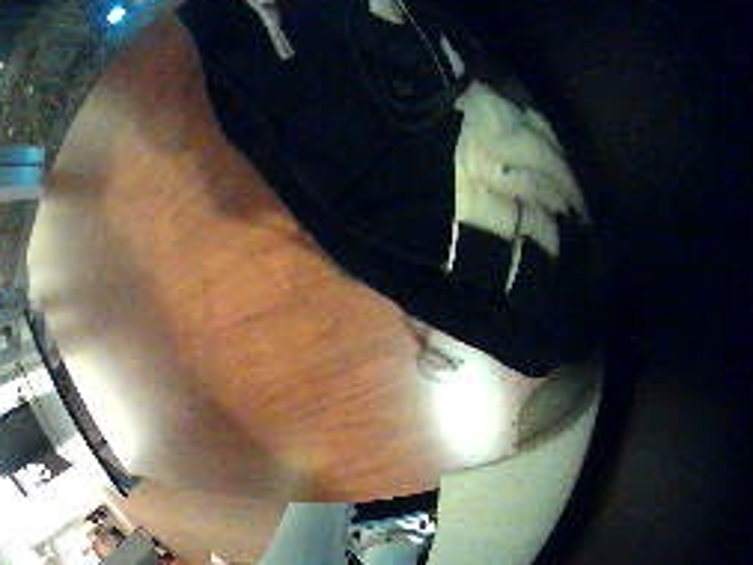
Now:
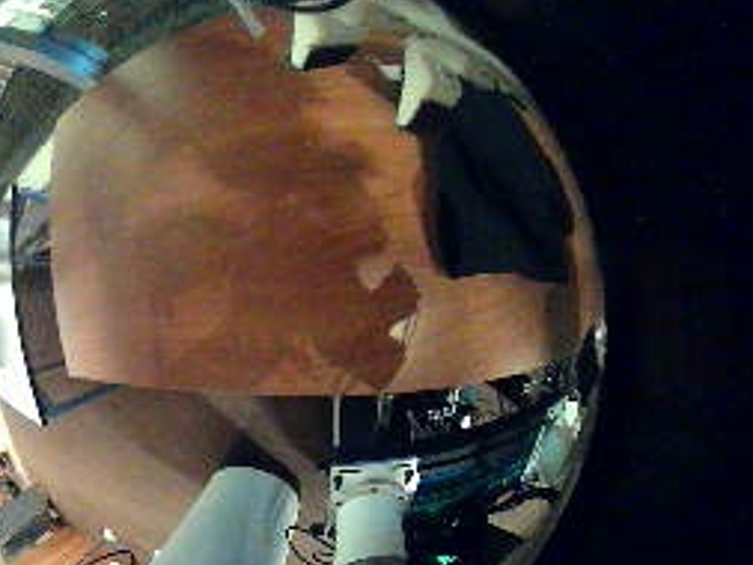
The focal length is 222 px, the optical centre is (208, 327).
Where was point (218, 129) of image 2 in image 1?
[133, 287]
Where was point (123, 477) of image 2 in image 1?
[215, 508]
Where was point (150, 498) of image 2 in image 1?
[244, 521]
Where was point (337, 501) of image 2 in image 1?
[362, 545]
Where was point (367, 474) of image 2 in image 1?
[382, 529]
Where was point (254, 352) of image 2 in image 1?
[240, 476]
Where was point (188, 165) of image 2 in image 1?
[129, 328]
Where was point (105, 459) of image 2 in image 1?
[194, 495]
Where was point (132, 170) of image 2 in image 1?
[95, 329]
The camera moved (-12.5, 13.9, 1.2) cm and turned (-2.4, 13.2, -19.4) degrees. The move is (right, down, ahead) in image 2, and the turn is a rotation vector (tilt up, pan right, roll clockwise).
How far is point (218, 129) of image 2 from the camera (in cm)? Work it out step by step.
Match in image 1: (133, 287)
Lens distortion: too large to triangulate
Depth: about 20.1 cm
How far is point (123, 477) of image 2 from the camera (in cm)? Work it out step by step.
Match in image 1: (215, 508)
Lens distortion: too large to triangulate
Depth: about 166.9 cm
